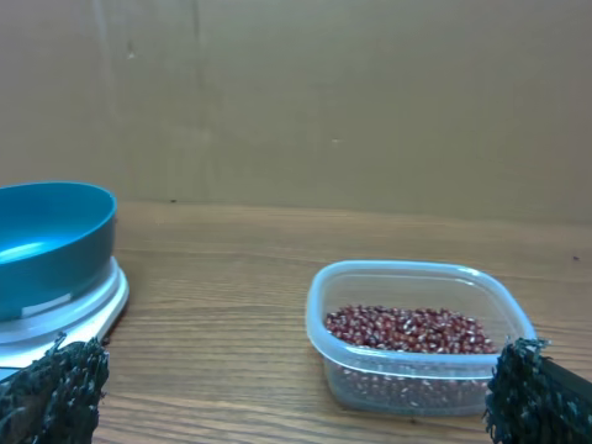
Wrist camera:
Camera-to-spot at pixel [99, 310] range? Report lengths in cm. Answer in JSON. -> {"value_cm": 36.0}
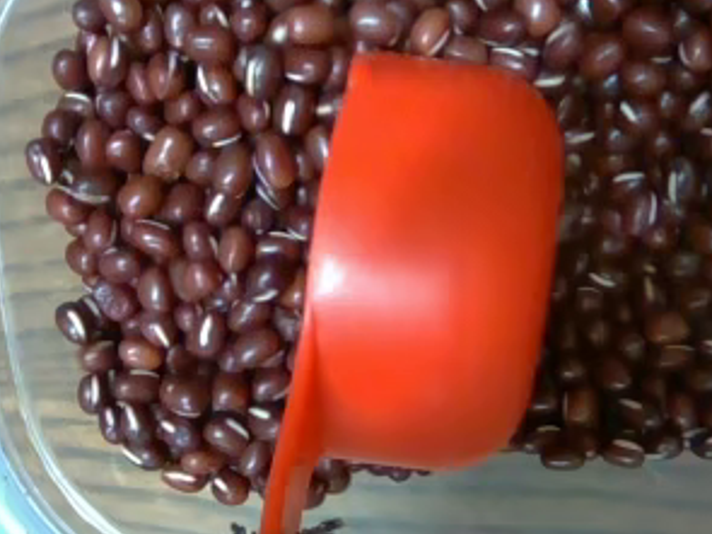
Camera-to-spot at pixel [107, 54] range? Report lengths in cm. Answer in JSON. -> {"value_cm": 12.7}
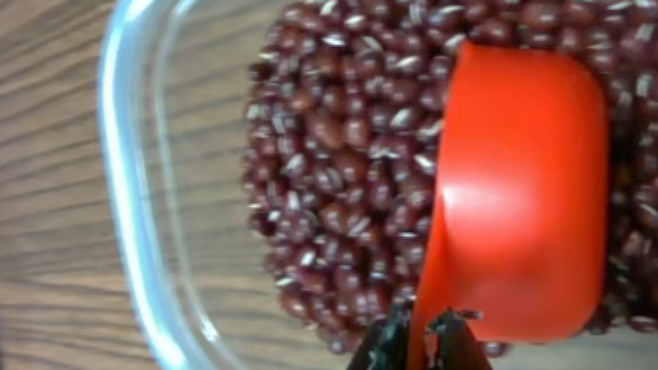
Camera-to-spot at pixel [301, 295] range? Report lengths in cm. Answer in JSON. -> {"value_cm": 15.8}
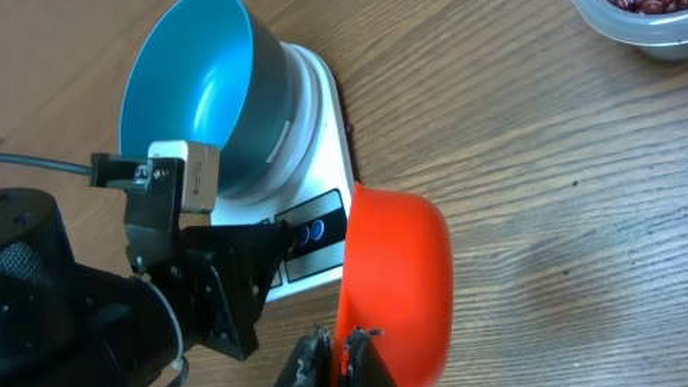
Camera-to-spot at pixel [184, 366] range? Report lengths in cm. Answer in JSON. -> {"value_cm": 29.8}
